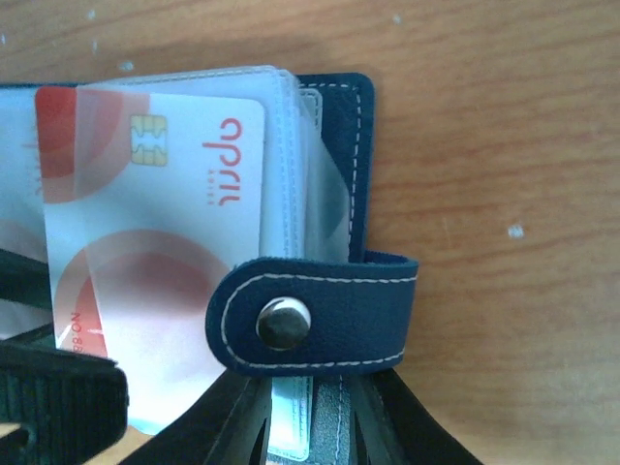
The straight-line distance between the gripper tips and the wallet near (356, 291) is 35 millimeters.
